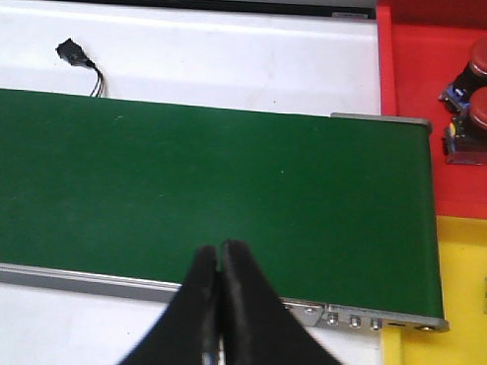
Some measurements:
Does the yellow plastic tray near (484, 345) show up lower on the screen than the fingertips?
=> Yes
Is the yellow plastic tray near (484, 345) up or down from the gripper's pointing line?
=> down
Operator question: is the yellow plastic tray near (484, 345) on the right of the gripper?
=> Yes
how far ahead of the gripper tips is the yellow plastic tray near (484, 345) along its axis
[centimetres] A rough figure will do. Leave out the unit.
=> 18
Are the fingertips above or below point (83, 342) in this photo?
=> Above
